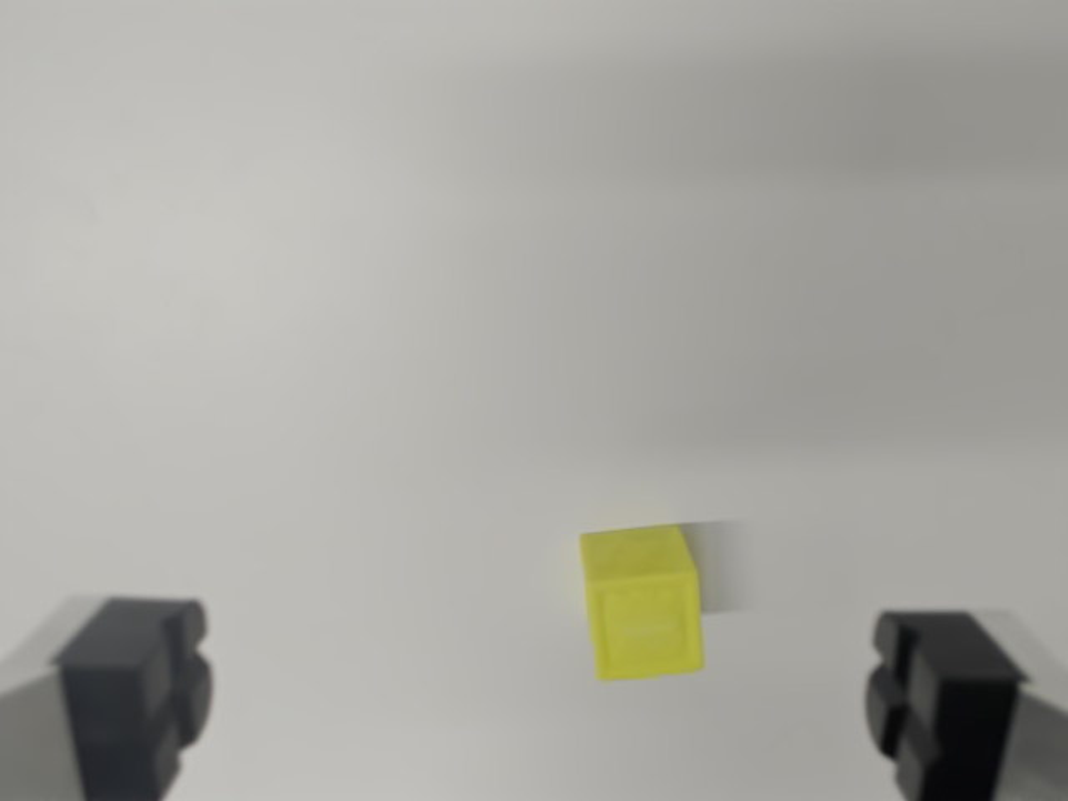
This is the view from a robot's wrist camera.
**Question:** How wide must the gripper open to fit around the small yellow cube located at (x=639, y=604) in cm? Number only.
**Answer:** 5.6

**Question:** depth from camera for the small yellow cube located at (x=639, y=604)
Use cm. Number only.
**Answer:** 41.5

